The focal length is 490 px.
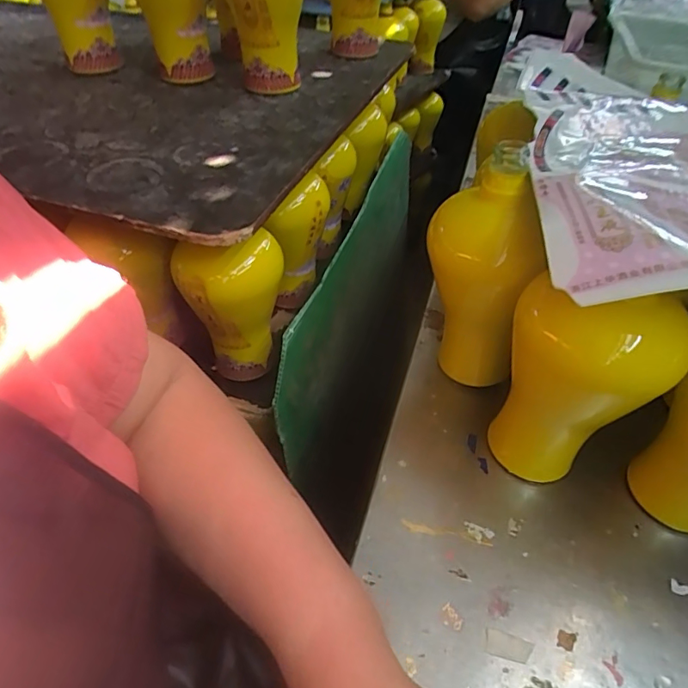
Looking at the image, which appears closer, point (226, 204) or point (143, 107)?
point (226, 204)

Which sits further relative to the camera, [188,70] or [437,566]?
[188,70]

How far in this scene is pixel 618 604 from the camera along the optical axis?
33.2cm

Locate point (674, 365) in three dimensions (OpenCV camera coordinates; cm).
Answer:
(19.7, 1.3, 29.3)

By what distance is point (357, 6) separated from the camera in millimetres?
557

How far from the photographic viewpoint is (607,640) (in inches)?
12.41

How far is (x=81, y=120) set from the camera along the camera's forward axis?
507 mm

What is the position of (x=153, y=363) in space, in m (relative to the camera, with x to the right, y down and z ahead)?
(-0.125, 0.013, 0.323)

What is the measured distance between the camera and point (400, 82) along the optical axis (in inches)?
42.05

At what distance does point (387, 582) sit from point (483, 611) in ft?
0.215

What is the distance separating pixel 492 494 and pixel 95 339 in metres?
0.305

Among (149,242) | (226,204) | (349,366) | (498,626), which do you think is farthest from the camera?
(349,366)

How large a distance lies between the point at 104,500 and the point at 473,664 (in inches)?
9.50

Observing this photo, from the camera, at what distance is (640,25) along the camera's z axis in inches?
25.05

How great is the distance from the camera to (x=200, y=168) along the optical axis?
446 millimetres

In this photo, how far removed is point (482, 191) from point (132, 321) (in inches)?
10.17

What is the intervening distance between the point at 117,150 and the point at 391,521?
0.413m

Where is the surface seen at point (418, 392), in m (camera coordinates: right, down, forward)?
(0.070, 0.046, 0.462)

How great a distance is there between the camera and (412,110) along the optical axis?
1095 mm

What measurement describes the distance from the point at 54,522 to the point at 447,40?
129.4 cm

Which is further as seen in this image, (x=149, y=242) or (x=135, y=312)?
(x=149, y=242)

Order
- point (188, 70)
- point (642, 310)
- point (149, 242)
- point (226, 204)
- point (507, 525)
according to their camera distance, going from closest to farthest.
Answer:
point (642, 310), point (507, 525), point (226, 204), point (149, 242), point (188, 70)

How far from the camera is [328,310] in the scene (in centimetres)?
57.6
